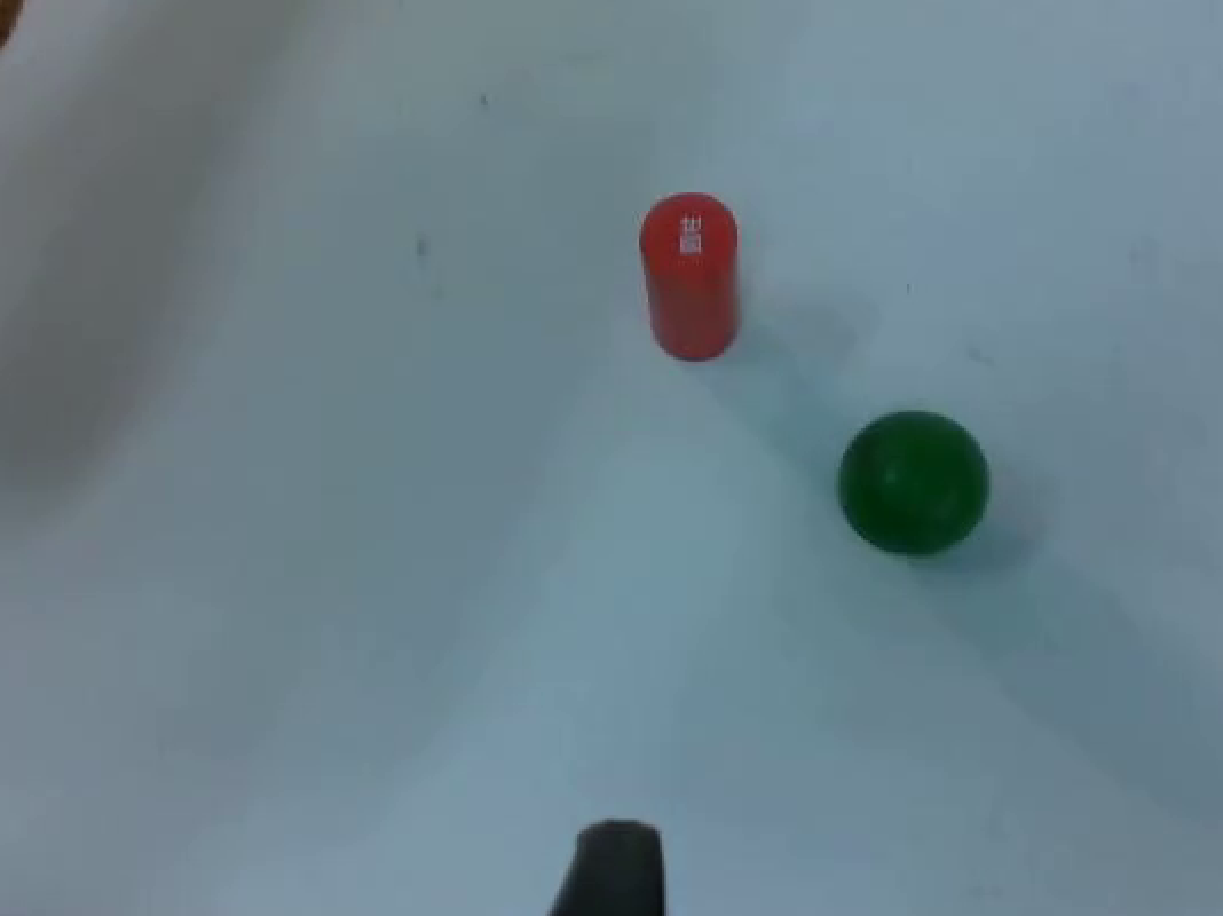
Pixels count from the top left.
How wide does the green ball at (912, 475) measure, in centimeters?
I'd estimate 4.3 cm.

Looking at this photo, what's the depth of the green ball at (912, 475), in centimeters?
Roughly 40.8 cm from the viewpoint.

